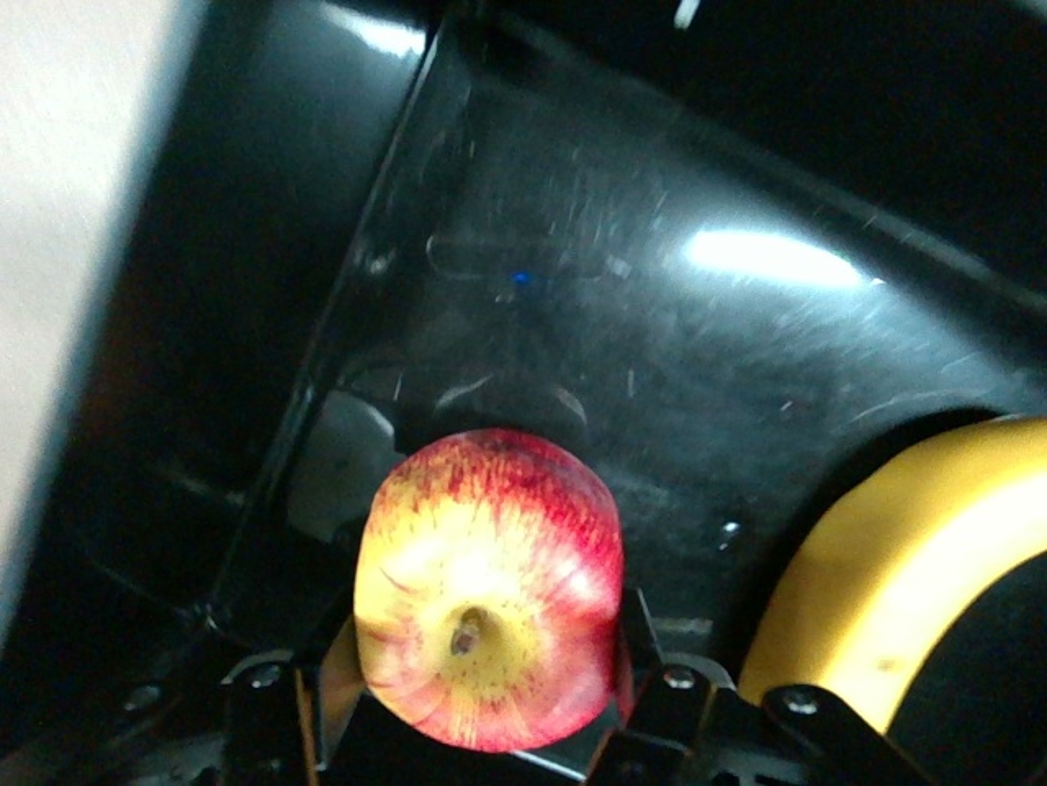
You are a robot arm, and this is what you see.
<question>Which way should I slide the crop box to centre the banana, right or left?</question>
<answer>right</answer>
<question>Which of the apple or the banana does not have the other one to its left, from the camera's view?</question>
<answer>the apple</answer>
